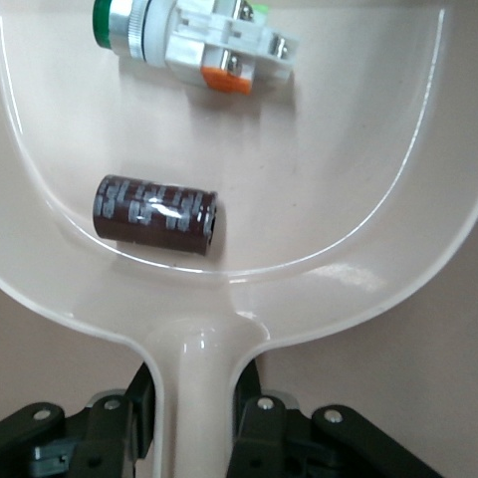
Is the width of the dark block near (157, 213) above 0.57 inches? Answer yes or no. yes
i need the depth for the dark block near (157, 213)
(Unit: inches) 7.3
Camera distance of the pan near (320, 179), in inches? 7.8
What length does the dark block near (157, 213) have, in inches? 2.3
